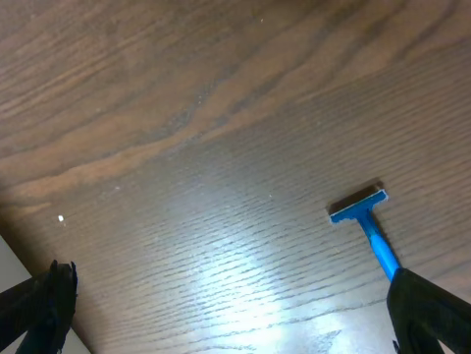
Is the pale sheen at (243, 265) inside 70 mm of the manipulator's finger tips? no
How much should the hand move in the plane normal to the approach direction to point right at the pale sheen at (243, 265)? 10 mm to the right; 101 mm down
